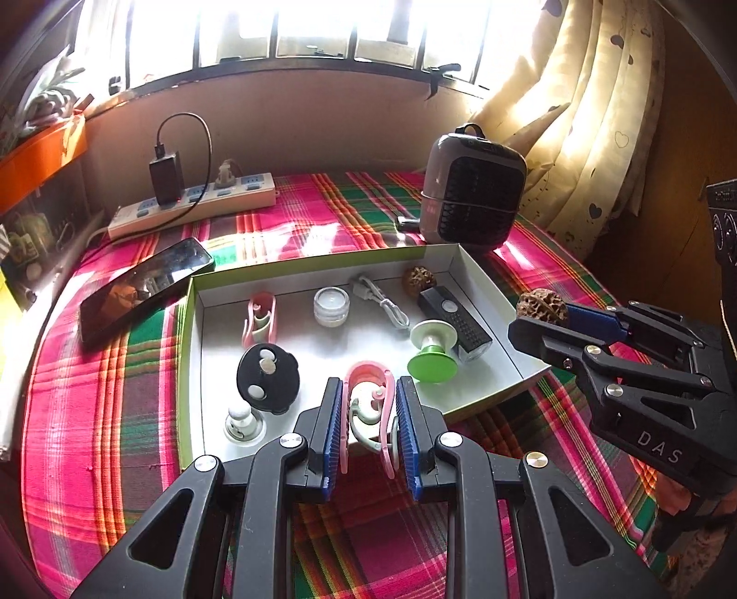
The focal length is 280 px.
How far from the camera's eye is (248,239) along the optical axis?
28.7 cm

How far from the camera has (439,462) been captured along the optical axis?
0.238 feet

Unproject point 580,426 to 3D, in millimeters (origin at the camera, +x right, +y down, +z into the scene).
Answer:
(178, 95, 176)

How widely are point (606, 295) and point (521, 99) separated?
41.5 cm

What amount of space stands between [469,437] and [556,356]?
3.56 inches

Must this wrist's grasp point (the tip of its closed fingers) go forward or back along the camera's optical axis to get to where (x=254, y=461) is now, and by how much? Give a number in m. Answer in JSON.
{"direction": "back", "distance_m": 0.063}

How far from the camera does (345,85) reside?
1.264 ft

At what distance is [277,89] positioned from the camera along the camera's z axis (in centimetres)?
35.6

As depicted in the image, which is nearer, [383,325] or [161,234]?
[383,325]

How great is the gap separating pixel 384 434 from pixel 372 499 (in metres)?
0.069

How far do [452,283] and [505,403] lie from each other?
0.130m

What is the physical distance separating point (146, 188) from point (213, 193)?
0.228 m

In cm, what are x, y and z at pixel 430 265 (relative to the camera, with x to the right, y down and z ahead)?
(6.0, -4.6, 26.8)

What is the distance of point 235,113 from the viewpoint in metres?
0.360

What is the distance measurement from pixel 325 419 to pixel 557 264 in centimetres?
40.4

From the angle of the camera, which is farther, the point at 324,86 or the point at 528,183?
the point at 528,183

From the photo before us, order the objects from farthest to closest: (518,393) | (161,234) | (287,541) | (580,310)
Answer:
1. (161,234)
2. (518,393)
3. (580,310)
4. (287,541)

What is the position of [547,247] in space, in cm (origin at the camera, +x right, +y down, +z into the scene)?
(29.0, -10.6, 38.5)

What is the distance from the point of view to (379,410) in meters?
0.109

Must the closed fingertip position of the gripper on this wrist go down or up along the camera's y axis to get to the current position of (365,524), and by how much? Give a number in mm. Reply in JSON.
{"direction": "down", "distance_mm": 82}

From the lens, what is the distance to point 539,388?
20.0 centimetres

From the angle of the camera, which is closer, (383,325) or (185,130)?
(383,325)

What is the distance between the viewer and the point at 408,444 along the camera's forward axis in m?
0.082

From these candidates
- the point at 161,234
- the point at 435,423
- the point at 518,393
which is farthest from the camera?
the point at 161,234

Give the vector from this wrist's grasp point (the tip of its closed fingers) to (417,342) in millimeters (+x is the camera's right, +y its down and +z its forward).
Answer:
(35, -14, 69)

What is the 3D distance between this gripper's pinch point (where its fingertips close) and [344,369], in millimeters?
65

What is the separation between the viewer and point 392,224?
34.7 cm
